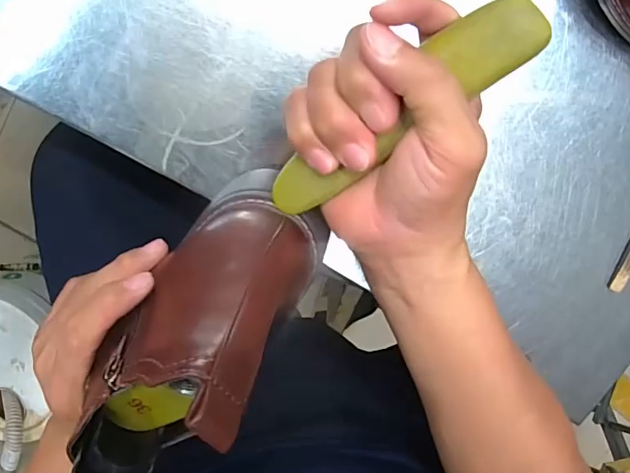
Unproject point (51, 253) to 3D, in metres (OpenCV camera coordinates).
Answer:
(-0.239, 0.007, 0.417)

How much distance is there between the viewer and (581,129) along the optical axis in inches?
12.34

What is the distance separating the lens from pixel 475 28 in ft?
0.674

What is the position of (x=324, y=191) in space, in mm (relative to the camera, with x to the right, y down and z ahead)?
(5, -22, 250)

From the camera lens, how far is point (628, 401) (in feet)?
4.449

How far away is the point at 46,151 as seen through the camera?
0.414 meters

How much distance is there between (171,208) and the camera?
41.5cm

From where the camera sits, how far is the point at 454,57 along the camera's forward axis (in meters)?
0.211

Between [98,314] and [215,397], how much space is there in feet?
0.310

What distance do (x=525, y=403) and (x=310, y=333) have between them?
0.236 m

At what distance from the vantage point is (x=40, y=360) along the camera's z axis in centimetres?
24.9

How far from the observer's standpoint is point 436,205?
219 mm

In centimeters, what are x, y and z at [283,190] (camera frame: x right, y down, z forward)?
(-1.6, -2.3, 25.8)

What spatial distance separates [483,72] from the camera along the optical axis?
211 mm
